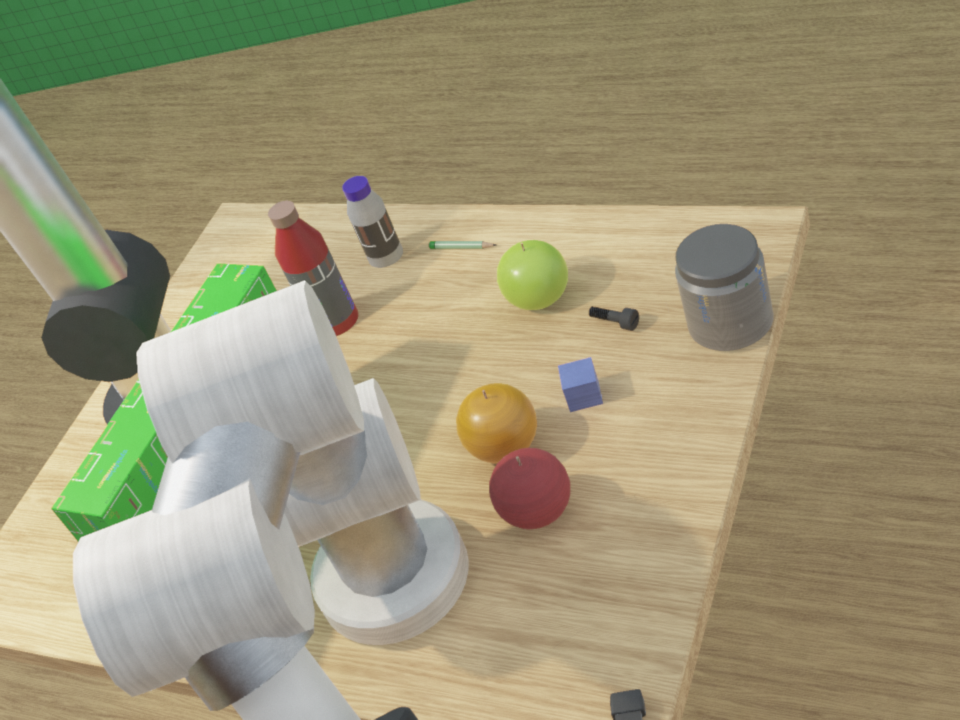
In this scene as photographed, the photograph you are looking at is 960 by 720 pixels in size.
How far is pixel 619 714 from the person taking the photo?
103.3cm

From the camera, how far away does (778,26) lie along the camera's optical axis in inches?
125.31

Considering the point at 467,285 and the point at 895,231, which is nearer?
the point at 467,285

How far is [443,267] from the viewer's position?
150.2 cm

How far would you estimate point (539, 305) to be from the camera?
1.377m

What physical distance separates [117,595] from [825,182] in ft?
7.295

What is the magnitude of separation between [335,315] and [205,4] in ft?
8.516

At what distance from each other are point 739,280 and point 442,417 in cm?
33.0

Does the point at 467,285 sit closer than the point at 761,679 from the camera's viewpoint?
Yes

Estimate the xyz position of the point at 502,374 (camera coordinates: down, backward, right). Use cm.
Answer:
(1.5, -135.3, 2.3)

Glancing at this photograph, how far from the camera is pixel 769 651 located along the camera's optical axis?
79.54 inches

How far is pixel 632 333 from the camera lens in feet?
4.403

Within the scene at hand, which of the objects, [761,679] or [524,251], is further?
[761,679]

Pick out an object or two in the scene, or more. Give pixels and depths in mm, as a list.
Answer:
- pen (459,244): 1509 mm
- bottle (371,223): 1487 mm

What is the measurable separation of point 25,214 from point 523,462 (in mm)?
519

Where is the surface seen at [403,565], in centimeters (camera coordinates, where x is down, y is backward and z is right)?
(17.9, -113.8, -6.7)

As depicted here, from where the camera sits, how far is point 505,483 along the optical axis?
3.817 feet

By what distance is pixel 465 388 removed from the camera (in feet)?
4.442
